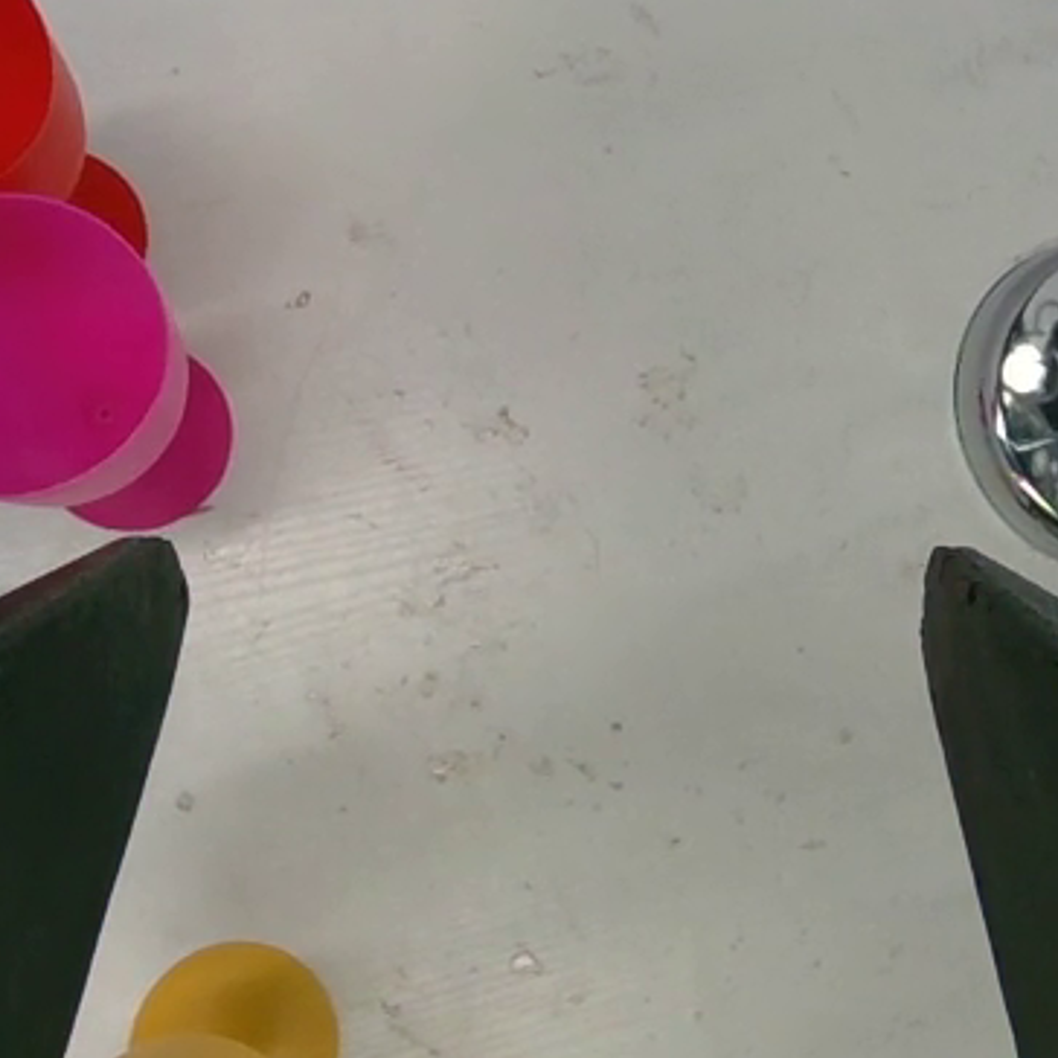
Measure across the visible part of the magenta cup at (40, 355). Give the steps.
Physical size: about 8.0 cm
Edges: (8, 502), (74, 207)
Size in the image = sqrt((74 - 8)^2 + (502 - 207)^2) = 302 px
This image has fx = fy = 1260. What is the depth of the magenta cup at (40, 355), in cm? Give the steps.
Distance = focal length * physical size / size in the image = 1260 * 8.0 / 302 = 33.4 cm
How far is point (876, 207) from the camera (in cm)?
54.8
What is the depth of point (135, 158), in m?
0.504
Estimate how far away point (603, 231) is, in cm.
52.8
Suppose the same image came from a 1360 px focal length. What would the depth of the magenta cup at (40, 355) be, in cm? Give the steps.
Distance = focal length * physical size / size in the image = 1360 * 8.0 / 302 = 36.0 cm
